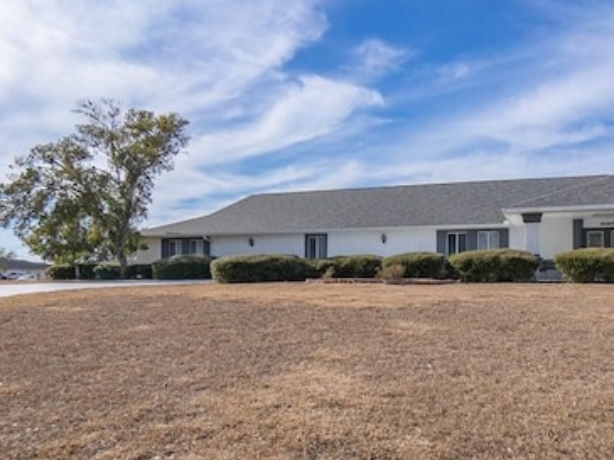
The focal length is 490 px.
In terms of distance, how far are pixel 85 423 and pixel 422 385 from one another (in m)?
3.05

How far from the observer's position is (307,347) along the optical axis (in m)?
6.74

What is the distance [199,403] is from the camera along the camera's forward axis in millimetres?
4701

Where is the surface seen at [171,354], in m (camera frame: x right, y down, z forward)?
(-1.74, 1.67, 6.67)

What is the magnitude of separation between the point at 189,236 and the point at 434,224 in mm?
13621

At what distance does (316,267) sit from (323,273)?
42 centimetres

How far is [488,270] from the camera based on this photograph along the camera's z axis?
16.5 meters

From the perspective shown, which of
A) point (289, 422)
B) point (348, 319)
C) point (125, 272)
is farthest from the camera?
point (125, 272)

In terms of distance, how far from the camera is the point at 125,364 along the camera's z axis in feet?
20.6

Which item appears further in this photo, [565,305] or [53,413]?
[565,305]

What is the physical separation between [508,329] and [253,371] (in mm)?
3971

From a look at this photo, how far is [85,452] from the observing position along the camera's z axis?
3.80 meters

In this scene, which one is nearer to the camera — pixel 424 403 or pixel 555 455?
pixel 555 455

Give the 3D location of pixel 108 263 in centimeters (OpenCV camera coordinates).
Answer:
(-1047, 200, 2851)

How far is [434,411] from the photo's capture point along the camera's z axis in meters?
4.00

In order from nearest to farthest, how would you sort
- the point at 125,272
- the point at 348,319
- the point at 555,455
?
1. the point at 555,455
2. the point at 348,319
3. the point at 125,272

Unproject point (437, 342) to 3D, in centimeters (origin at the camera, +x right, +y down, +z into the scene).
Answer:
(183, 158, 651)

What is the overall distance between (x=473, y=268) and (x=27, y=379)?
46.4 ft

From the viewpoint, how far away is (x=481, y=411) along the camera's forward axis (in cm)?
390

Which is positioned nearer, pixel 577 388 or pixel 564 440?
pixel 564 440

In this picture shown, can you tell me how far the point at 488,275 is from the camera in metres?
16.5

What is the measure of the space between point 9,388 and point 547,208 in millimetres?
17420

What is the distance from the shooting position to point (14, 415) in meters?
4.74
